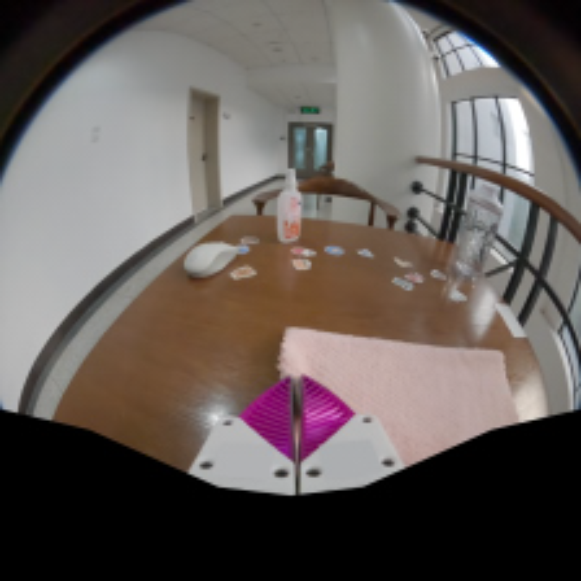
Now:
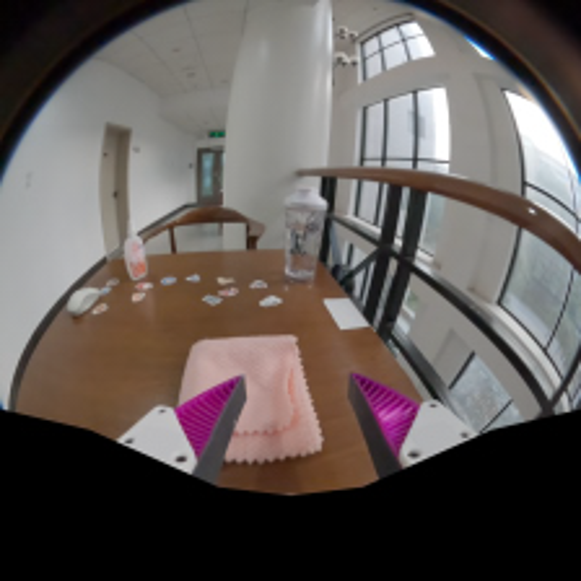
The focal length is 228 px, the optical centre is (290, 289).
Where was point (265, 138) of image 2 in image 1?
[383, 119]
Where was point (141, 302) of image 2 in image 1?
[309, 271]
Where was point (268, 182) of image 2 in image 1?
[386, 163]
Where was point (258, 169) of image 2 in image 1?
[376, 148]
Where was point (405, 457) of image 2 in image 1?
on the gripper
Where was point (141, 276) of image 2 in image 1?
[293, 239]
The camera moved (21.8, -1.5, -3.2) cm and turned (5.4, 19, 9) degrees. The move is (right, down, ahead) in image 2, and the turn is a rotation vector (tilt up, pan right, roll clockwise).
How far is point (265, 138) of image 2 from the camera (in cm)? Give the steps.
Match in image 1: (383, 119)
Lens distortion: too large to triangulate
Depth ≈ 133.1 cm
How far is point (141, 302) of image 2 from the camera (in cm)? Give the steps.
Match in image 1: (309, 271)
Lens distortion: too large to triangulate
Depth ≈ 39.7 cm
